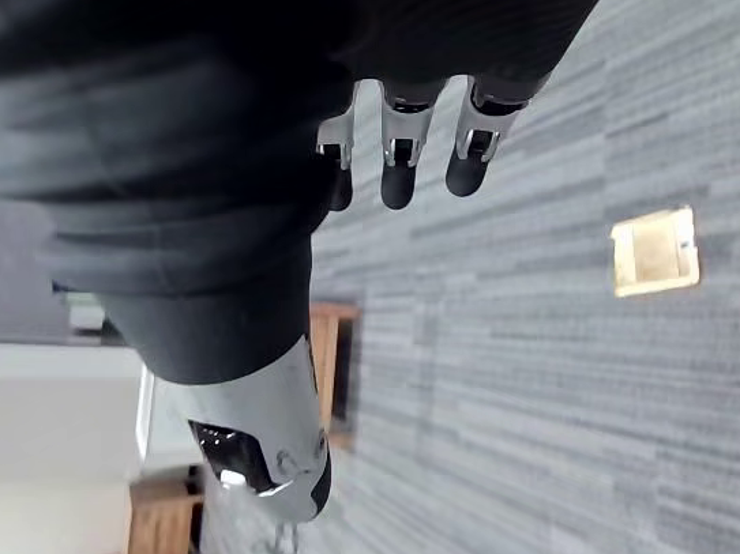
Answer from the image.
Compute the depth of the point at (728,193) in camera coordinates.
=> Around 54.6 cm.
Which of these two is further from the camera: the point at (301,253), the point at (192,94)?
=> I'd go with the point at (301,253).
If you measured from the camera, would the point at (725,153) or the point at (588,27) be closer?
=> The point at (725,153) is in front.
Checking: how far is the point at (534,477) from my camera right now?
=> It's 72.9 cm away.
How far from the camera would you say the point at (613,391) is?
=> About 63.4 cm from the camera.
